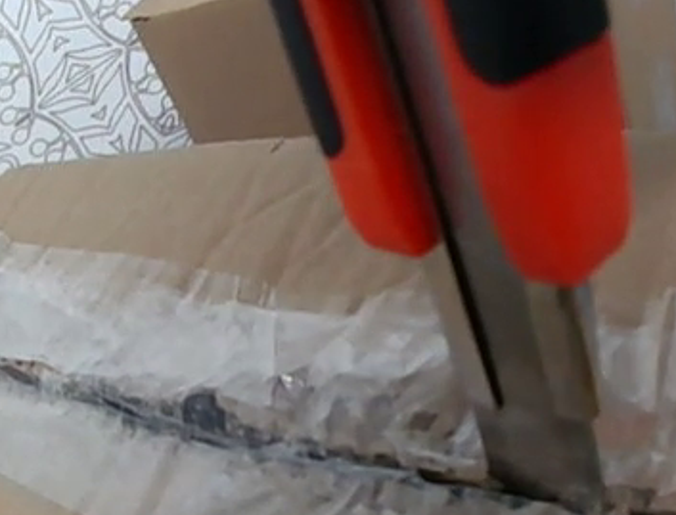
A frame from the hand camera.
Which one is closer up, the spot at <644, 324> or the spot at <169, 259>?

The closer one is the spot at <644, 324>.

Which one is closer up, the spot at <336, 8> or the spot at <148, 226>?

The closer one is the spot at <336, 8>.

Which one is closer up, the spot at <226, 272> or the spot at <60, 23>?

The closer one is the spot at <226, 272>.

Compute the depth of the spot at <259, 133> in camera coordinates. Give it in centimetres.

The spot at <259, 133> sits about 39.8 cm away.

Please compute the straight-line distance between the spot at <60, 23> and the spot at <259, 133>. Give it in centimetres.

The distance is about 23.6 cm.

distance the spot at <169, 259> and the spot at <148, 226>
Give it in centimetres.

I'd say 1.6 cm.

